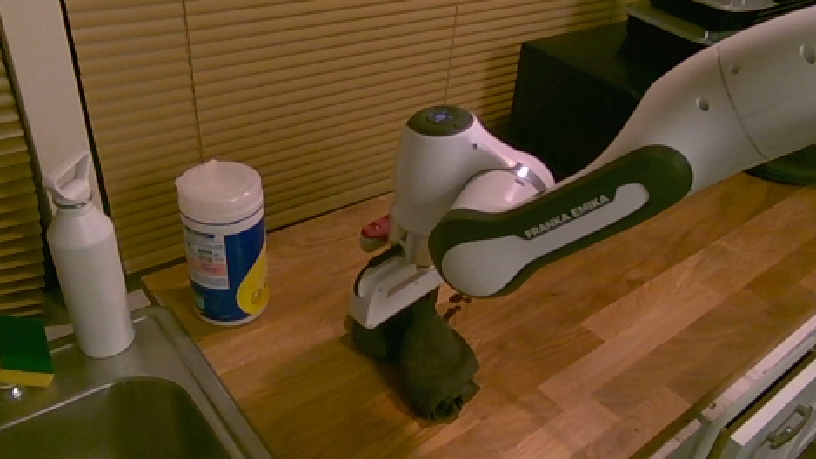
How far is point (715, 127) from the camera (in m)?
0.56
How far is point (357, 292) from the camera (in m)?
0.82
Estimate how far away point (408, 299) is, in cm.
85.4
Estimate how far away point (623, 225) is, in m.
0.60
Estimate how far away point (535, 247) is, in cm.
63.7
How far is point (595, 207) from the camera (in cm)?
59.8
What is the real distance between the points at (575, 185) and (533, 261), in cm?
8.6
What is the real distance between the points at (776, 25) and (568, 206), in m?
0.21
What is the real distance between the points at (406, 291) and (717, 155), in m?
0.40
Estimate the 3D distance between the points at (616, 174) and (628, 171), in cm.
1.0
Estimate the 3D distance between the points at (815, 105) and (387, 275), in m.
0.45
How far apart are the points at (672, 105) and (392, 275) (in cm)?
36.4
